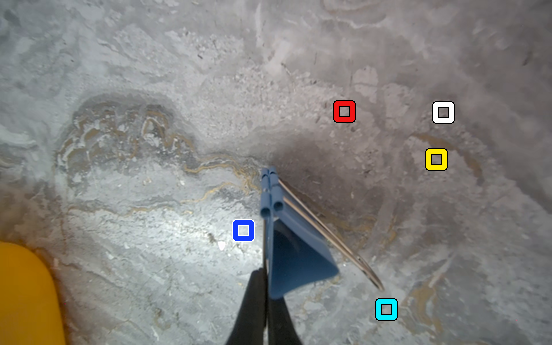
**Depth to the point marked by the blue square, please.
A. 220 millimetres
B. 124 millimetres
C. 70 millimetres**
B. 124 millimetres

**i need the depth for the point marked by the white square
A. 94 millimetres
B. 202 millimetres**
A. 94 millimetres

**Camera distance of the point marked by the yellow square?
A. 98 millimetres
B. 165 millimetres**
A. 98 millimetres

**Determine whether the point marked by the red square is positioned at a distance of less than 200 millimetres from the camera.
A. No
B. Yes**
B. Yes

